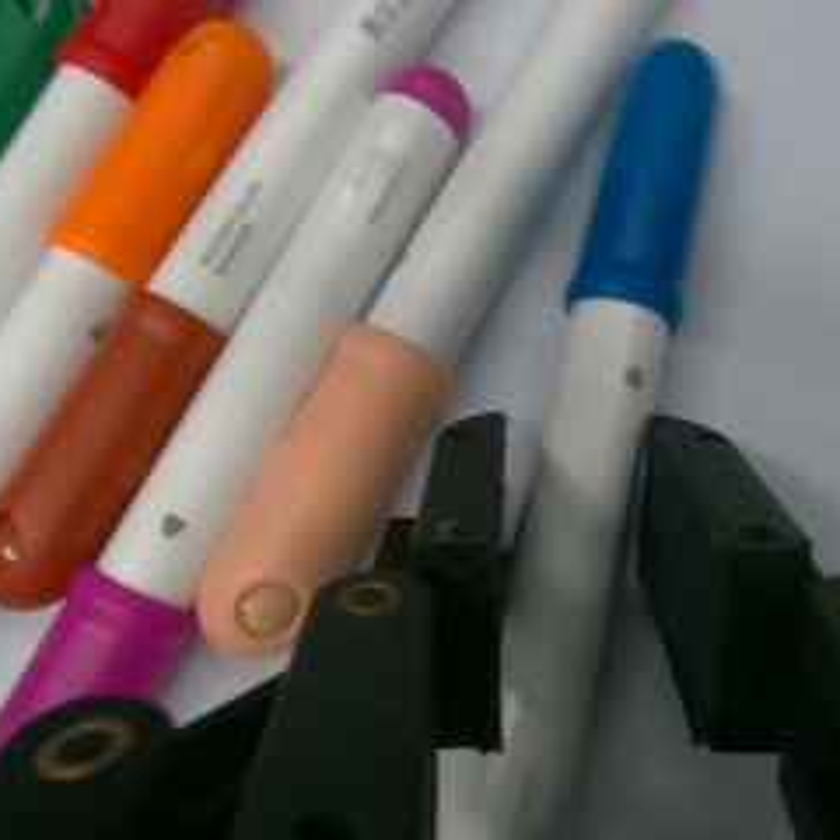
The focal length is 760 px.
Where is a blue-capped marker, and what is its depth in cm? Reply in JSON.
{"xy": [638, 250], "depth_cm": 11.4}
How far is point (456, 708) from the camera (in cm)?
7.4
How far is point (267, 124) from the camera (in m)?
0.12
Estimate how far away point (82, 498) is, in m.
0.11
